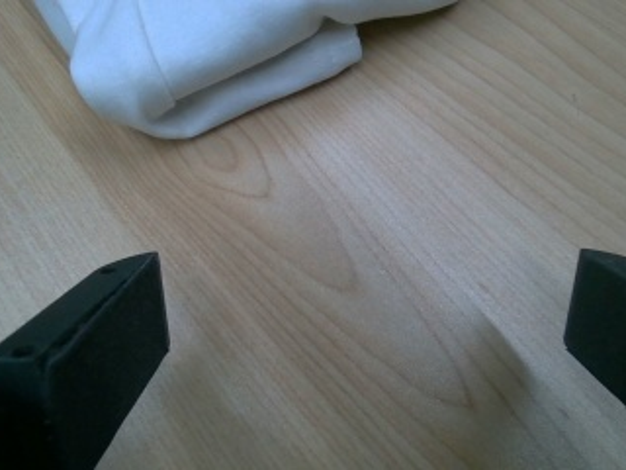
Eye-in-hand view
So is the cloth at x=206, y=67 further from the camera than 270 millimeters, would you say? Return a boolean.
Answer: false
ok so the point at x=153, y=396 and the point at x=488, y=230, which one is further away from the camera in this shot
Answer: point at x=488, y=230
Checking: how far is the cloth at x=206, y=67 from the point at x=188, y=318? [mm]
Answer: 67
